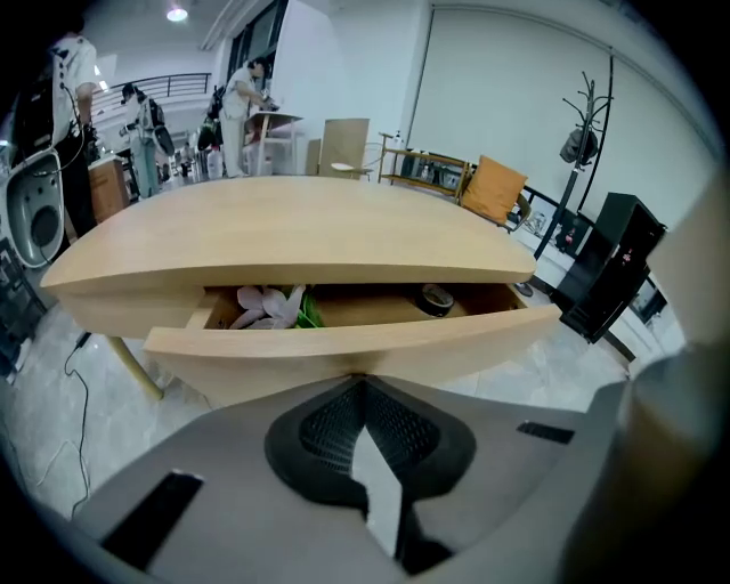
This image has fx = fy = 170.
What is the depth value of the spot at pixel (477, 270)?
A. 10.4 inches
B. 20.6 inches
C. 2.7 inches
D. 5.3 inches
D
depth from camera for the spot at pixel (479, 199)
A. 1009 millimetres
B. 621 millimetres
A
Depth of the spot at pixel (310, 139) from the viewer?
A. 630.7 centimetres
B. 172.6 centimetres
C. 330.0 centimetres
B
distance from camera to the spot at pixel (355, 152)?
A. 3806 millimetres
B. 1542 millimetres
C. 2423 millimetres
B
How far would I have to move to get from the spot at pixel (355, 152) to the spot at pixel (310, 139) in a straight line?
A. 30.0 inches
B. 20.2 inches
A
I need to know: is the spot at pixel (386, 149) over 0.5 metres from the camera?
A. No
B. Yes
B
